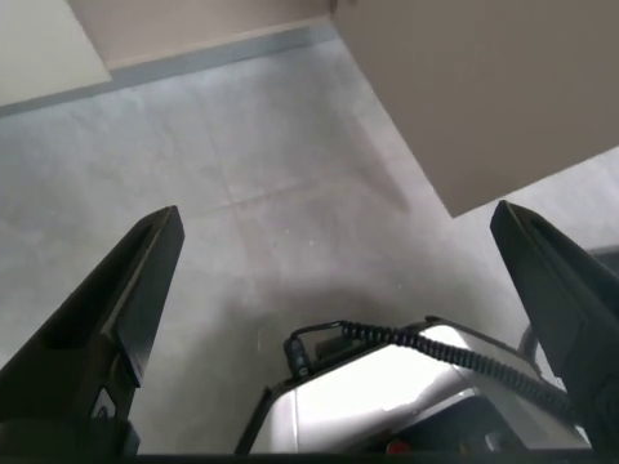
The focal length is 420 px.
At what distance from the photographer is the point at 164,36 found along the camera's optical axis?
0.65 metres

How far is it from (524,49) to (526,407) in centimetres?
41.1

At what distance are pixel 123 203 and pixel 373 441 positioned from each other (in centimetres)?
54.8

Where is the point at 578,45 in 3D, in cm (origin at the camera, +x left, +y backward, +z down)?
(-23.9, -37.0, -16.6)

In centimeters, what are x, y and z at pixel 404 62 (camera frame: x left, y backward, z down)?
(-13.8, -61.2, -24.8)

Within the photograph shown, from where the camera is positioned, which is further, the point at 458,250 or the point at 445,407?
the point at 458,250

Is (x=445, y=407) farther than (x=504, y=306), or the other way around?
(x=504, y=306)

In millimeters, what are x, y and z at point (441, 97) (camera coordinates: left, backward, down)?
(-180, -571, -184)

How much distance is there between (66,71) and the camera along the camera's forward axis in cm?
61.1

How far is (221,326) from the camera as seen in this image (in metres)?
0.71

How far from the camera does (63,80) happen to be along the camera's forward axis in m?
0.63

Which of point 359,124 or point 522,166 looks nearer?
point 522,166

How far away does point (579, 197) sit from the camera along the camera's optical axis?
2.763 ft

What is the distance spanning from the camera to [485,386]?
1.646 ft

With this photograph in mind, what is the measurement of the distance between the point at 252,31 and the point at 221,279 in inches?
16.25

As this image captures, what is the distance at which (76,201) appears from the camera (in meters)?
0.71

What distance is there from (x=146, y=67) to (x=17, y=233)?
0.35 m

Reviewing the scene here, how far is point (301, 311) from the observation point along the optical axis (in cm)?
73.0

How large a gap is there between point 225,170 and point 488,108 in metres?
0.45

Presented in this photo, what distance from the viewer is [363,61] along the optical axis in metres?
0.71

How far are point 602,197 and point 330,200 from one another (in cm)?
56.6
